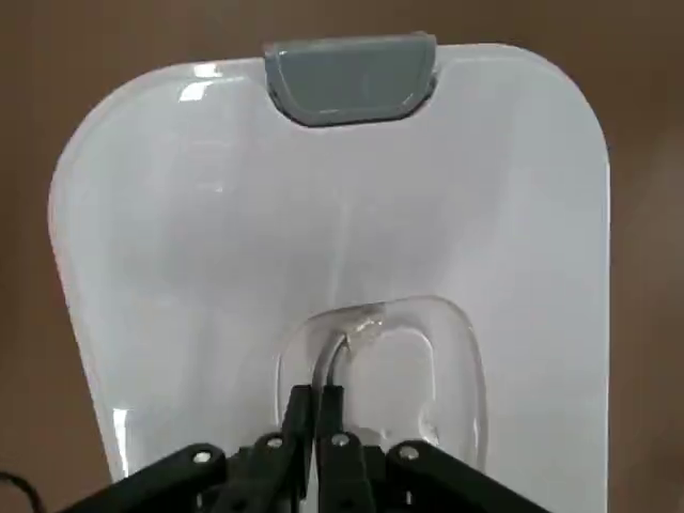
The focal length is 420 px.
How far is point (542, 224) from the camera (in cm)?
18.3
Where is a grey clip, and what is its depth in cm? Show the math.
Location: (326, 82)
Endpoints: (269, 86), (432, 75)
Apparent size = √((432 − 269)² + (86 − 75)²) = 163 px
True size ≈ 6.2 cm
Distance from the camera = focal length × true size / apparent size = 420 × 6.2 / 163 = 16.0 cm
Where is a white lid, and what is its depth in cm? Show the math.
Location: (215, 221)
Endpoints: (59, 275), (607, 279)
Apparent size = √((607 − 59)² + (279 − 275)²) = 548 px
True size ≈ 23.2 cm
Distance from the camera = focal length × true size / apparent size = 420 × 23.2 / 548 = 17.8 cm
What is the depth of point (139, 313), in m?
0.163
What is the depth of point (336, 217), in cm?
16.9
